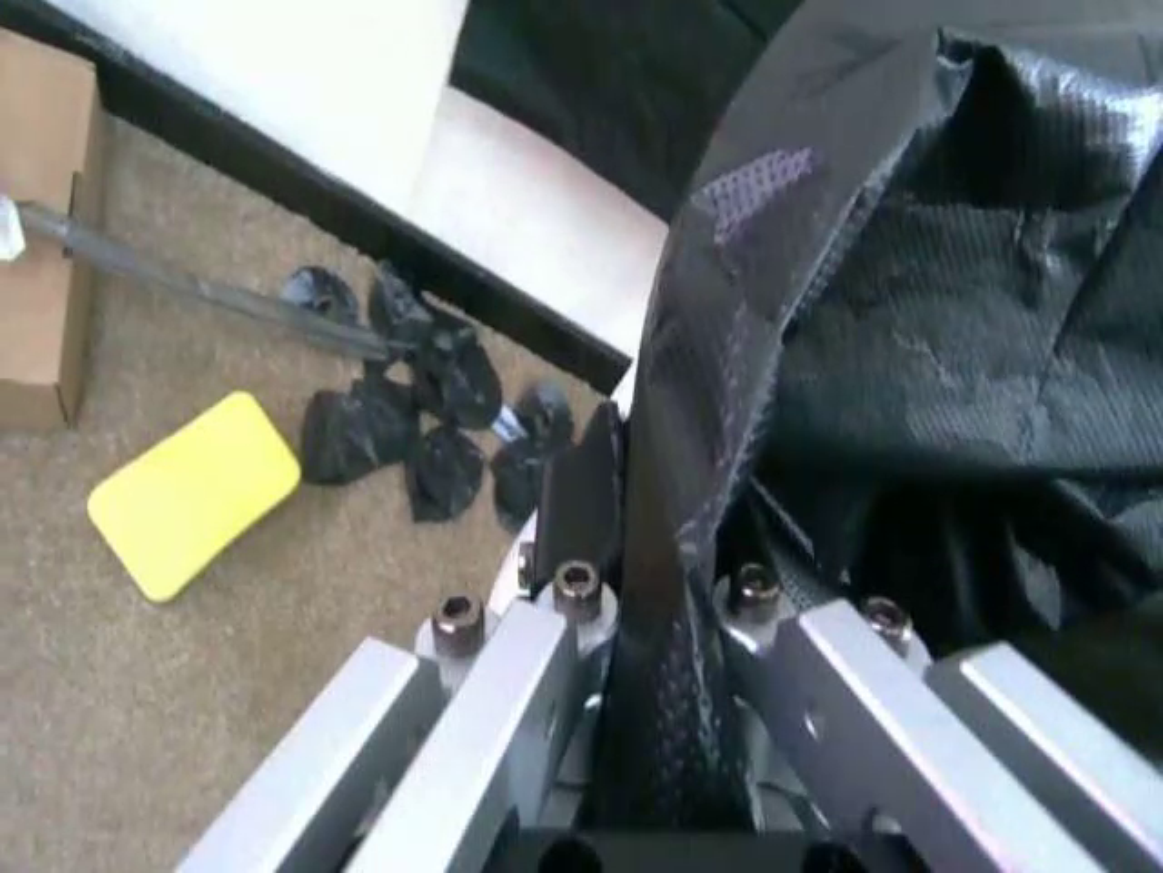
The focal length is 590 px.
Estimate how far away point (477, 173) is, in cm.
47.9
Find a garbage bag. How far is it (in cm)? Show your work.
Position in the image: (360, 431)
Edge pixels: (302, 448), (413, 407)
Size in the image = sqrt((413 - 302)**2 + (448 - 407)**2) = 118 px
True size ~ 9.7 cm
Depth = focal length * true size / size in the image = 590 * 9.7 / 118 = 48.5 cm
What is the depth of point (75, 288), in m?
0.37
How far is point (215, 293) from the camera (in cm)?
43.6
